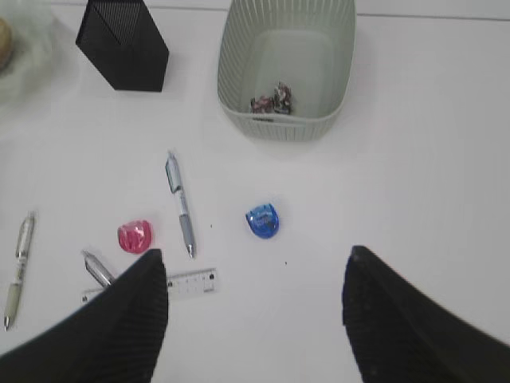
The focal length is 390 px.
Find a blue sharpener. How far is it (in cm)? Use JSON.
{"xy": [263, 220], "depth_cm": 47.2}
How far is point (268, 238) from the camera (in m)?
0.483
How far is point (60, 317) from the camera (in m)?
0.475
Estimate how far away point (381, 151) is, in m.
0.506
